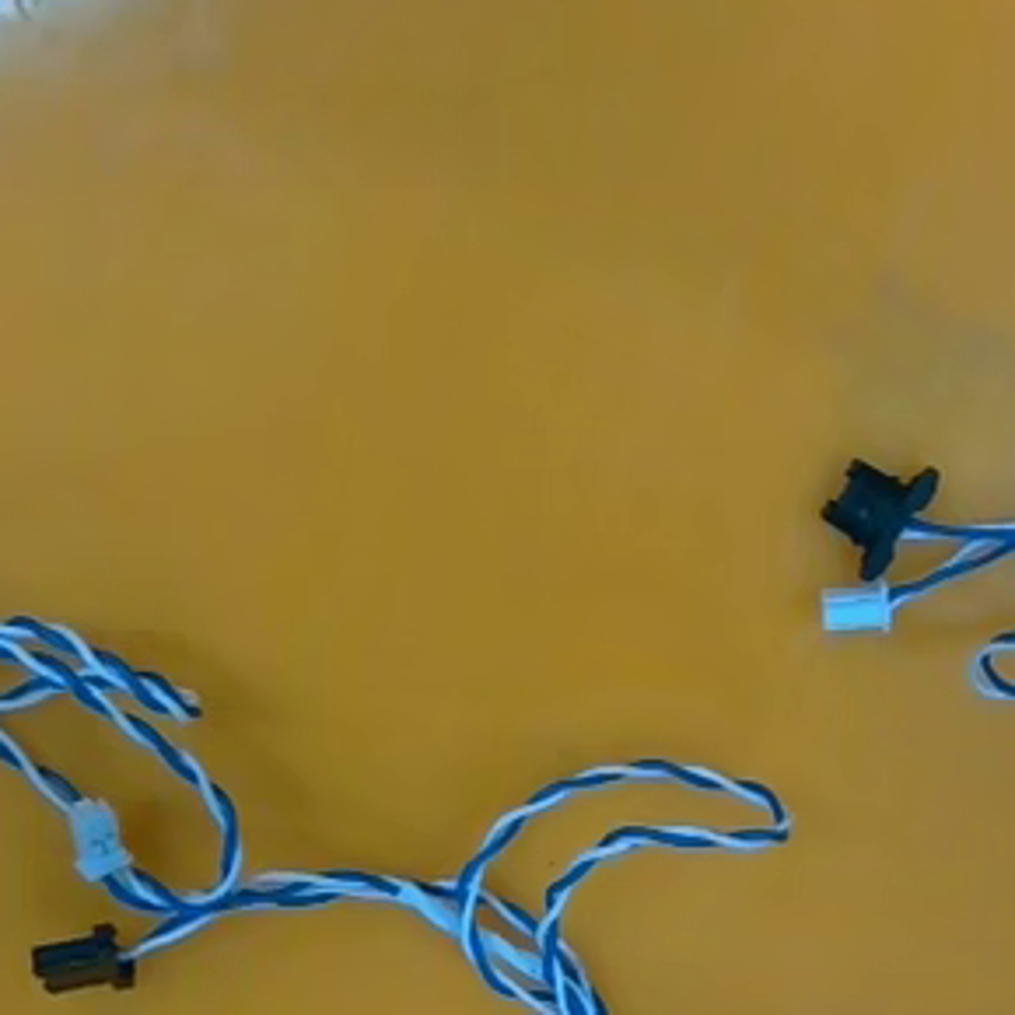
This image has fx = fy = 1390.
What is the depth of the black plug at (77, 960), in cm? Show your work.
Physical span: about 1.1 cm
Edges: (32, 965), (126, 955)
Apparent span = sqrt((126 - 32)^2 + (965 - 955)^2) = 95 px
Depth = focal length * physical span / apparent span = 1390 * 1.1 / 95 = 16.1 cm
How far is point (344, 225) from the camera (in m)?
0.158
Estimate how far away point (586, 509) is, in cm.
16.8
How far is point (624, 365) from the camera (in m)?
0.164
